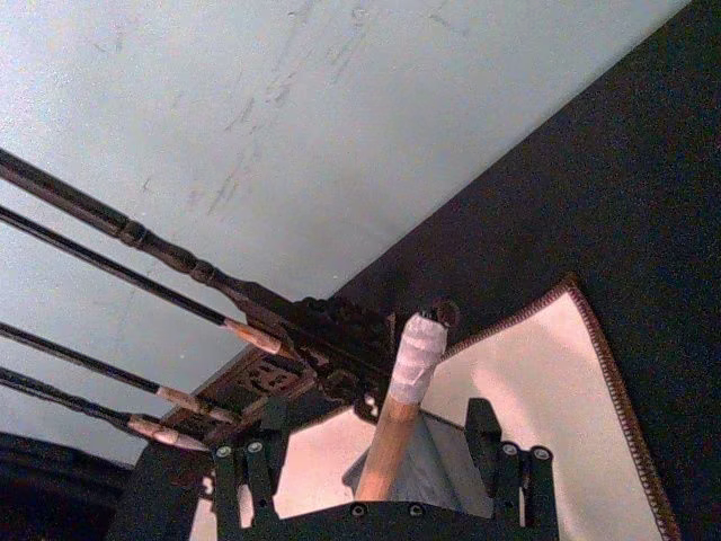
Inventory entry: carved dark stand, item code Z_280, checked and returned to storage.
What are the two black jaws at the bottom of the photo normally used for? Gripping and holding objects
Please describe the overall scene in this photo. A dark carved stand with several long, thin rods beside it appears at the left, in front of a pale, scuffed surface. A cream mat with a brown stitched edge lies on a black surface. In the foreground, a light brown stick with a whitish wrapped end rises near the black gripper.
Please report the distance between the lens and the brush handle at (397, 406). A rough figure will do. ~16 centimetres
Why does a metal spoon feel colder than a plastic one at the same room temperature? Metal conducts heat away from your hand faster than plastic does.
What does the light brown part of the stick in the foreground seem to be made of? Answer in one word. Wood
camera to the spot at pixel (581, 406) distance pls
A rough figure will do. ~21 centimetres
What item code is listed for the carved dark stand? The item code listed for the carved dark stand is Z_280.
